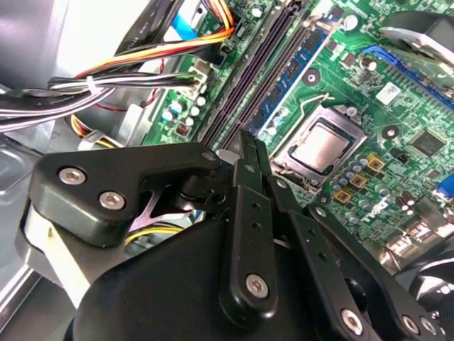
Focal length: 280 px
Could a parallel gripper set to 130 mm close around the square metal CPU socket @ (316, 148)?
Options: No | Yes
-> Yes
How far away from the viewer does the motherboard @ (345, 96) sit?
Options: 280 mm | 137 mm | 196 mm | 96 mm
-> 196 mm
What is the depth value of the square metal CPU socket @ (316, 148)?
Options: 212 mm | 131 mm
-> 212 mm
